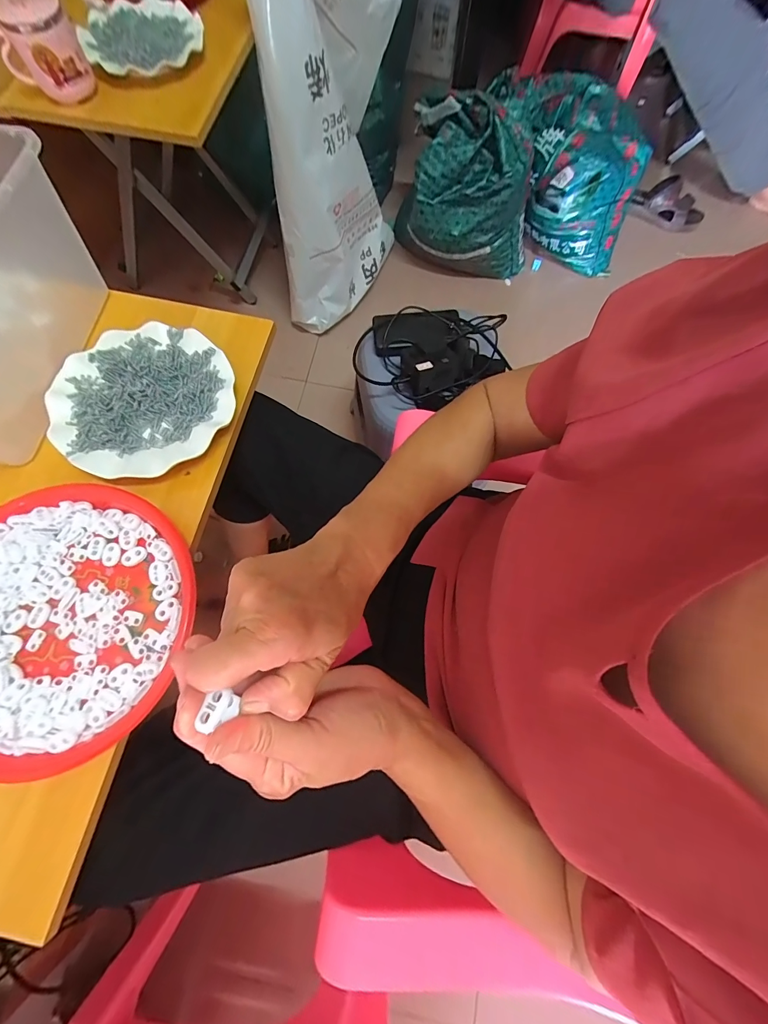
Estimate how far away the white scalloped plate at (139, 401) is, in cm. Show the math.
Edge pixels: (44, 401), (235, 401)
True size ≈ 20.4 cm
Size in the image = 235 − 44 = 191 px
Focal length ≈ 380 px
Distance from the camera = focal length × true size ÷ size in the image = 380 × 20.4 ÷ 191 = 40.6 cm
